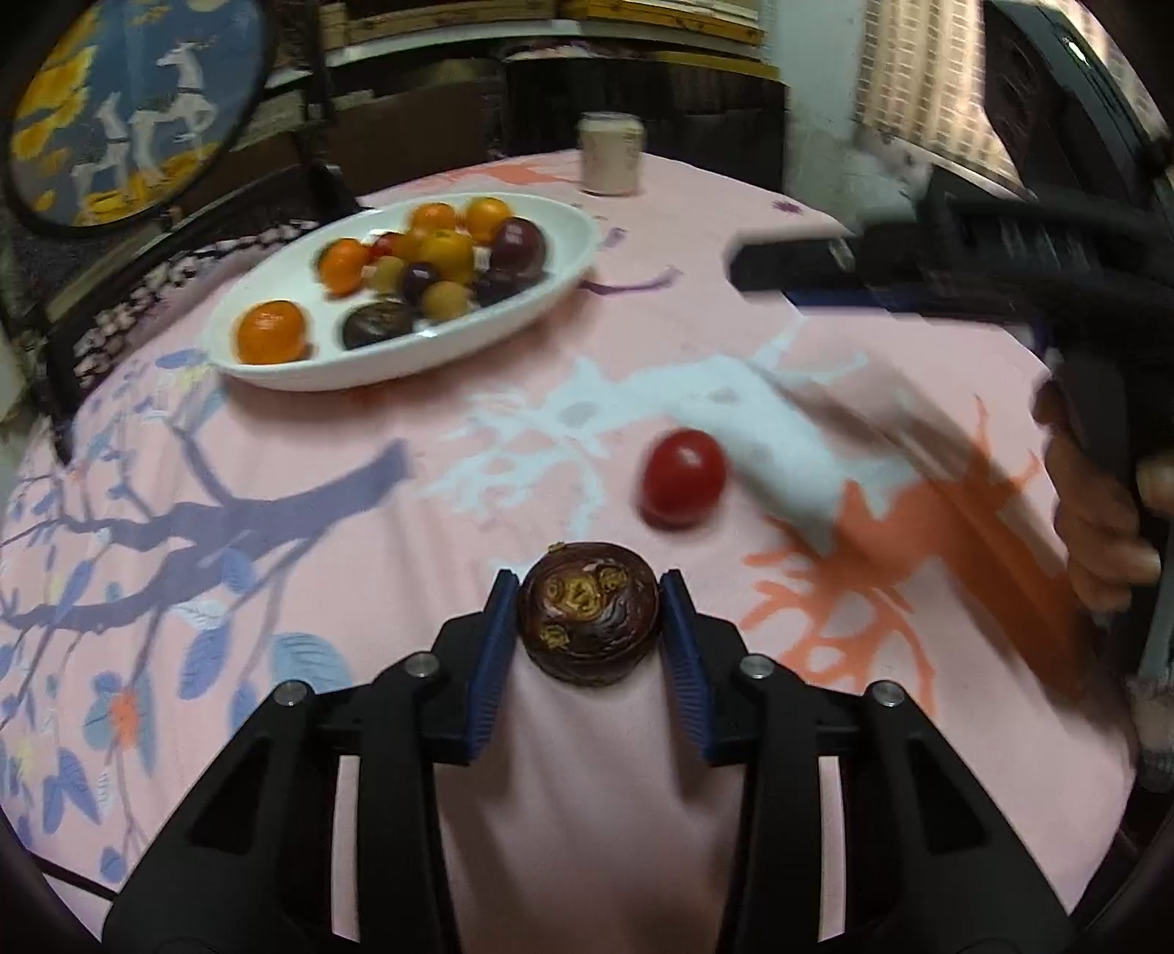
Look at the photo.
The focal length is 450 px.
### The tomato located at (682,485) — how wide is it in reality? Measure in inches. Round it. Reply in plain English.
Probably around 1 inch.

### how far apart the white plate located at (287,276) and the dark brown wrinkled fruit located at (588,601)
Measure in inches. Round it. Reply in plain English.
Close to 13 inches.

